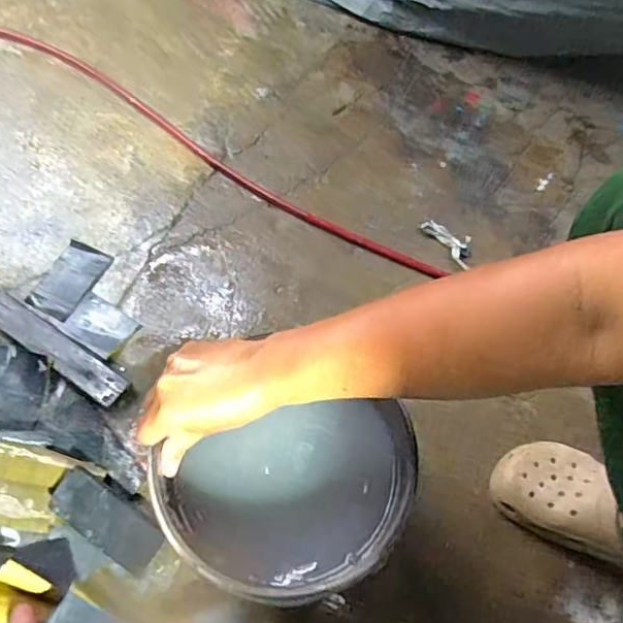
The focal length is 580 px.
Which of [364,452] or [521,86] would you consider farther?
[521,86]

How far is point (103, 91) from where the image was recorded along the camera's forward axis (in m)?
1.013

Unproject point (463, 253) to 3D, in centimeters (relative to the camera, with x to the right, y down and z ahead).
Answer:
(22.9, -8.8, 87.3)

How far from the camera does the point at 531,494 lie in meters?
0.705

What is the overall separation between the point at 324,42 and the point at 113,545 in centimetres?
90.9

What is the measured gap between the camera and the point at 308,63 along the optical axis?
1.051m

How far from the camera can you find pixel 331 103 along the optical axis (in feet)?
3.298

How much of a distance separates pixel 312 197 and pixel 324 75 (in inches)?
10.46

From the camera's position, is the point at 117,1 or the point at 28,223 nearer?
the point at 28,223

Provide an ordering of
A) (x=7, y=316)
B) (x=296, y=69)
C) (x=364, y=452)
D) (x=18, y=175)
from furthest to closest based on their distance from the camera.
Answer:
(x=296, y=69) > (x=18, y=175) > (x=7, y=316) > (x=364, y=452)

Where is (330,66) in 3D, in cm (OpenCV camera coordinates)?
(3.5, -44.3, 104.8)

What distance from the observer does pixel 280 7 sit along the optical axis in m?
1.112

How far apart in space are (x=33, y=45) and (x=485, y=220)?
86.2 cm

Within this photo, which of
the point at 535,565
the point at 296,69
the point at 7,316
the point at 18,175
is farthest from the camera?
the point at 296,69

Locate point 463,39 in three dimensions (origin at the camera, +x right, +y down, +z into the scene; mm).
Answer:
(281, -502, 1068)

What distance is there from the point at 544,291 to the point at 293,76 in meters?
0.817

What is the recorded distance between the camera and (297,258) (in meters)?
0.868

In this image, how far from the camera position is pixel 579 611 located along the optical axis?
704 mm

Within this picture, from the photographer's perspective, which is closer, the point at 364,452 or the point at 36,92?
the point at 364,452

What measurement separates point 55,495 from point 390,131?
2.442 feet

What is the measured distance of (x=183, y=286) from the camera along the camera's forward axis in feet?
2.760

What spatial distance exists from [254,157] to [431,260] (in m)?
0.336

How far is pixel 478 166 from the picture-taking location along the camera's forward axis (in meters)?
0.968
